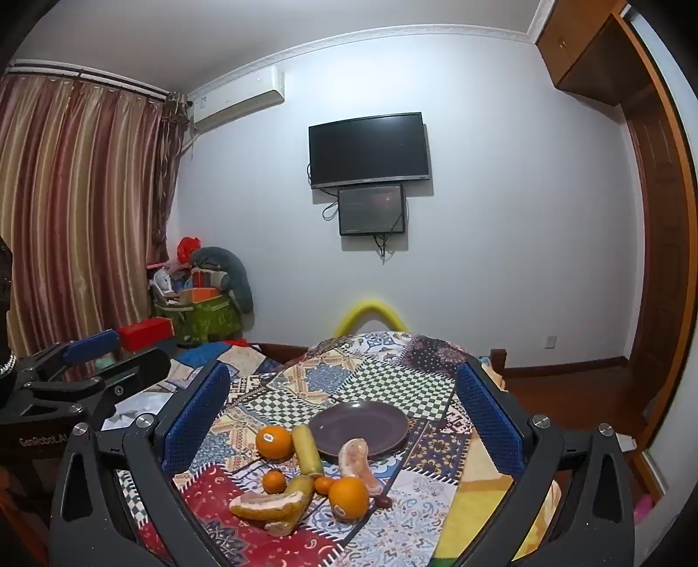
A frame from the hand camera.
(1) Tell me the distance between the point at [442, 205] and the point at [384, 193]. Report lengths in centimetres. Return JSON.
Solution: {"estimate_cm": 34.4}
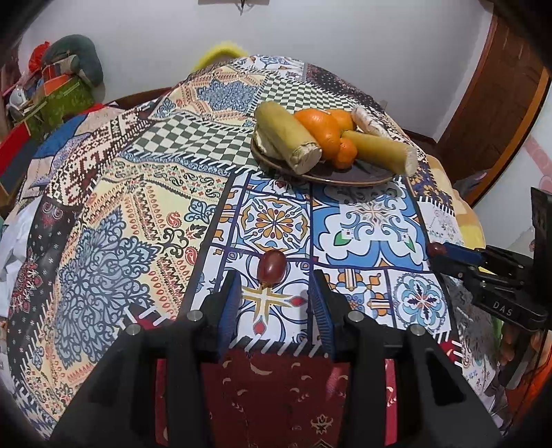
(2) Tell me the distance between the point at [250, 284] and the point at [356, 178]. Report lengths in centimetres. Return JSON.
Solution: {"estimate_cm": 16.7}
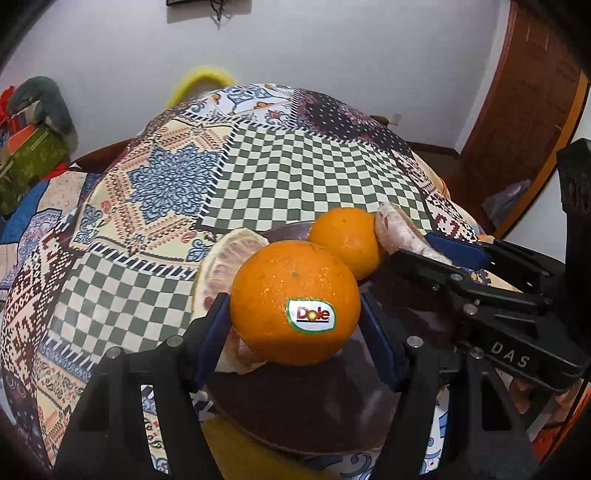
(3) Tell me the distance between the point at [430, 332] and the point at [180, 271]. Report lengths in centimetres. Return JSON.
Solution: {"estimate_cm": 21.0}
